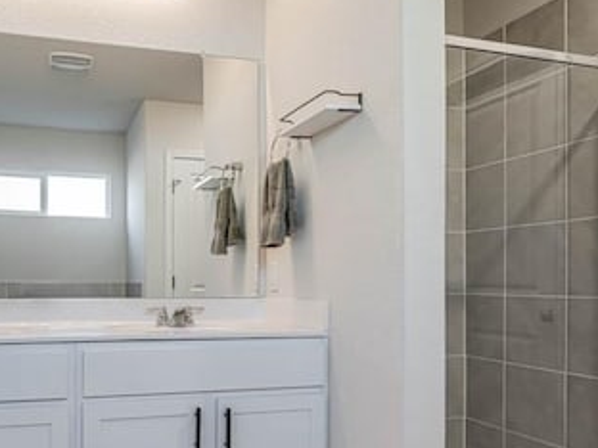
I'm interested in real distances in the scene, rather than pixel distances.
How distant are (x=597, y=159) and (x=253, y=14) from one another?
4.79ft

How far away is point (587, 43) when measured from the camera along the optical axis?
8.32 ft

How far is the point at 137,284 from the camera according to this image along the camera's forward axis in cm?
233

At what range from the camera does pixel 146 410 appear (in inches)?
70.3

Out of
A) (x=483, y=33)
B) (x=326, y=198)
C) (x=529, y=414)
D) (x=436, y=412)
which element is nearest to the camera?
(x=436, y=412)

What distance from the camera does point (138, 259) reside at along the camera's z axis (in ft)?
7.69

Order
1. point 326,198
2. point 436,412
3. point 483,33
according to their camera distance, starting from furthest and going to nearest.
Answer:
point 483,33
point 326,198
point 436,412

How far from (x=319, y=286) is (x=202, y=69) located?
1058 mm

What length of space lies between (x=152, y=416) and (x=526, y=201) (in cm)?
173

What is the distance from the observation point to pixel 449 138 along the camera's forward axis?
2.78 m

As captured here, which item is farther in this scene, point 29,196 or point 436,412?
point 29,196

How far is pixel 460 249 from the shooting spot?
9.05ft

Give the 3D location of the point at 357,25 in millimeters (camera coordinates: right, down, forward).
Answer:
(165, -607, 1976)

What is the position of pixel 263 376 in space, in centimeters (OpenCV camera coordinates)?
(-12, 52, 196)

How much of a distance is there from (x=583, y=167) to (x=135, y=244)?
1732mm

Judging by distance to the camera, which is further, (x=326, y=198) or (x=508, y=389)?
(x=508, y=389)

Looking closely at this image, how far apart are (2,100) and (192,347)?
125 cm

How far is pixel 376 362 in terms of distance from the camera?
179cm

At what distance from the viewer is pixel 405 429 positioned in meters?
1.64

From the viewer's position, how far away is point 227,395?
190 cm

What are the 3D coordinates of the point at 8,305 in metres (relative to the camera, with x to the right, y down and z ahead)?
(-1.12, 0.31, 2.12)

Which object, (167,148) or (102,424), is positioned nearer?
(102,424)

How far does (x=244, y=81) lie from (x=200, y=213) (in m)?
0.60
